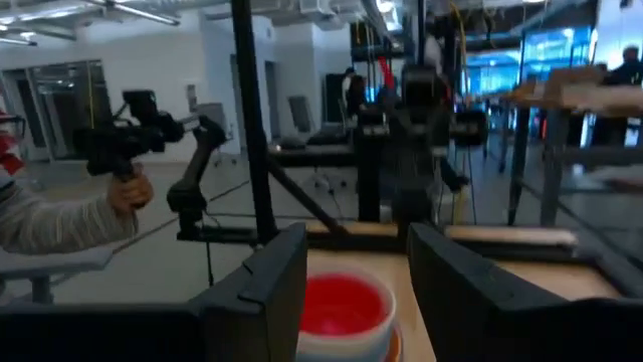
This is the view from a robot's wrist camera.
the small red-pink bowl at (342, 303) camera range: 0.413m
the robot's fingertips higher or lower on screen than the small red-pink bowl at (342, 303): higher
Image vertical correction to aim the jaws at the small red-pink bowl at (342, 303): down
